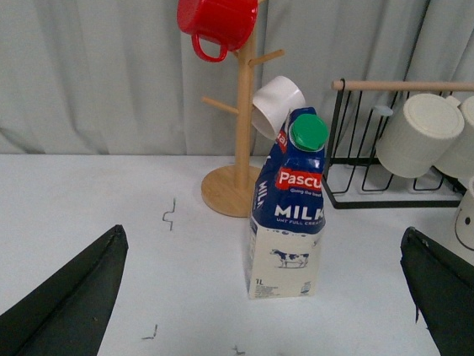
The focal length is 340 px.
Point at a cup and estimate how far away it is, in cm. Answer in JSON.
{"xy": [216, 9], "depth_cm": 35.2}
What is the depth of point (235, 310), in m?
0.362
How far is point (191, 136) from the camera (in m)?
0.594
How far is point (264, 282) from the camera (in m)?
0.353
